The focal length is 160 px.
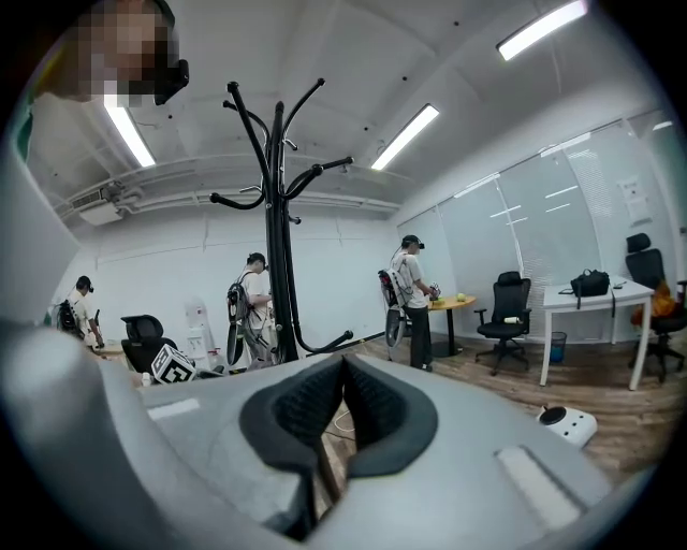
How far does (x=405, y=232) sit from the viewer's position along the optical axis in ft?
11.272

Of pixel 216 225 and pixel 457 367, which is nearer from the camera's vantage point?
pixel 457 367

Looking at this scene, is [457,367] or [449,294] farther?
[449,294]

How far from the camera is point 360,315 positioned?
3.246 meters

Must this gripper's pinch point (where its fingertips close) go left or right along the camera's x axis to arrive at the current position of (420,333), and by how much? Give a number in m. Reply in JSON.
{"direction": "right", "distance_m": 0.861}

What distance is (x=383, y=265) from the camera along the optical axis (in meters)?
3.639

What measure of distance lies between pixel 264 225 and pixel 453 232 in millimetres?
3336

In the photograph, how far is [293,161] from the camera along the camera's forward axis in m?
2.573

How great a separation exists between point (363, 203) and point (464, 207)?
1870 millimetres

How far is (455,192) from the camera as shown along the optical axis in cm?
225.3

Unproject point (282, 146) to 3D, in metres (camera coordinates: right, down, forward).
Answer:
(-0.158, -0.326, 0.337)

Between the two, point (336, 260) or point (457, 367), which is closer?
point (457, 367)

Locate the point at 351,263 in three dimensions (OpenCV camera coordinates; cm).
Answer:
(14.4, -20.9, 332.4)

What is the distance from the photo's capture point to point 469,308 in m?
2.232

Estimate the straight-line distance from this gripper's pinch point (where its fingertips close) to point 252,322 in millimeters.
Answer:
1809

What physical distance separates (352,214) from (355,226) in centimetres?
29.6

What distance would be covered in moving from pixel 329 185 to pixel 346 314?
2666mm

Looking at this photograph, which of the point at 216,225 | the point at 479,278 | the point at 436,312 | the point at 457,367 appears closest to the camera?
the point at 457,367

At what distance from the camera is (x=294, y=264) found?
284.9 cm

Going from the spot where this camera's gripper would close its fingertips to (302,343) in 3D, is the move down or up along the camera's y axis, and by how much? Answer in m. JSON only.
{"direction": "down", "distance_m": 0.094}

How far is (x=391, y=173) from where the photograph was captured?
265.3 centimetres

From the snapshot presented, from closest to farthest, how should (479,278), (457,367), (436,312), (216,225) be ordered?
1. (457,367)
2. (479,278)
3. (216,225)
4. (436,312)

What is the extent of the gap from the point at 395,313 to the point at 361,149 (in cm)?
313.5

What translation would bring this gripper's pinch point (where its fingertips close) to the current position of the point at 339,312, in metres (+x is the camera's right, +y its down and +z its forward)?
(-0.087, 0.687, 2.965)

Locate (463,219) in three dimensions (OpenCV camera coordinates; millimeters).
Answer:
(1935, -884, 2220)

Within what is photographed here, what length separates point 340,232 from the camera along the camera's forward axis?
3.334 meters

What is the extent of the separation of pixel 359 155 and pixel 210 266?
11.632 ft
